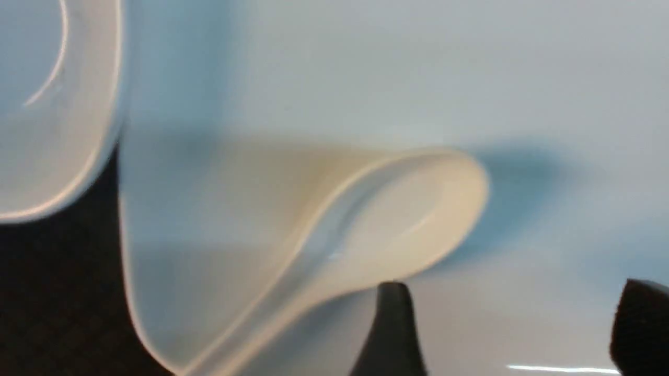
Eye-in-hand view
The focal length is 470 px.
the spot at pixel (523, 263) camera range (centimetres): 19
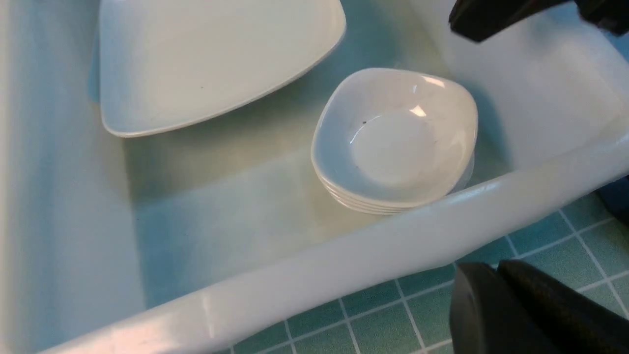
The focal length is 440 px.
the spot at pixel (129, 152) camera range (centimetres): 47
